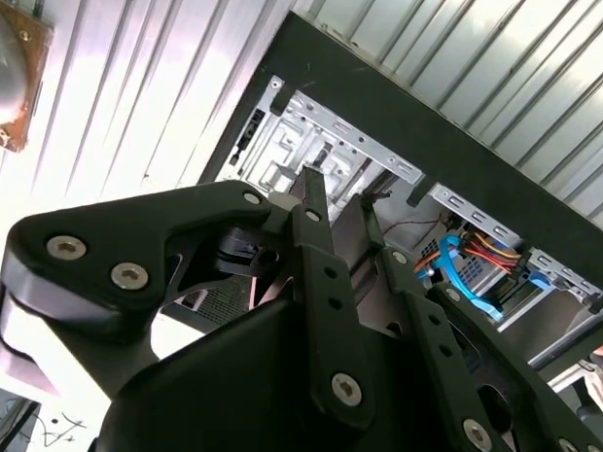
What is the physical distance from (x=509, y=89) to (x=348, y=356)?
41.7cm

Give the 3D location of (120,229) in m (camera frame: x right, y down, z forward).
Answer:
(-0.036, 0.001, 0.077)

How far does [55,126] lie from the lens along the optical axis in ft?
1.464

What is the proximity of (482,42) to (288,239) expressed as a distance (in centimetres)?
37.2

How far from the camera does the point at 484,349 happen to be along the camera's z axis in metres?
0.105

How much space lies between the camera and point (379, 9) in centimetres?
36.6

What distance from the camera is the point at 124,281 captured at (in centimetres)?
6.8

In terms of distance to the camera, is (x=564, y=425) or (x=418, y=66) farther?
(x=418, y=66)

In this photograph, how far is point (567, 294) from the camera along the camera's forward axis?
365mm

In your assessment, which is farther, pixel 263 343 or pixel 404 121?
pixel 404 121

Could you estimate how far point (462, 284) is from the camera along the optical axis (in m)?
0.314

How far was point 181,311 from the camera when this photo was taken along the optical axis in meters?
0.375

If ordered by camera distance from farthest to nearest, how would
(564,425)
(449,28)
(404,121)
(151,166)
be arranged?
1. (151,166)
2. (449,28)
3. (404,121)
4. (564,425)

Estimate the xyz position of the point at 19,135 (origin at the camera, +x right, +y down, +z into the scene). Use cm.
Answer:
(-32.8, -10.5, 44.4)

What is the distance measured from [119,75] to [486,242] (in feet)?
1.318

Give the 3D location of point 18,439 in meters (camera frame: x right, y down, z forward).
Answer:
(-1.552, 1.176, 2.101)

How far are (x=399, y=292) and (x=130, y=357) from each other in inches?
2.70

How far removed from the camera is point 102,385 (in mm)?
61

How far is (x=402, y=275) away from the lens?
0.116 m

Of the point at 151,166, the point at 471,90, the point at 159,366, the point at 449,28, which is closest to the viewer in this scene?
the point at 159,366

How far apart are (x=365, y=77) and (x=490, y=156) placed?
99mm

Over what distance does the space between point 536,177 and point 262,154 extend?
0.340m

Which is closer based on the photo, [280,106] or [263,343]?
[263,343]
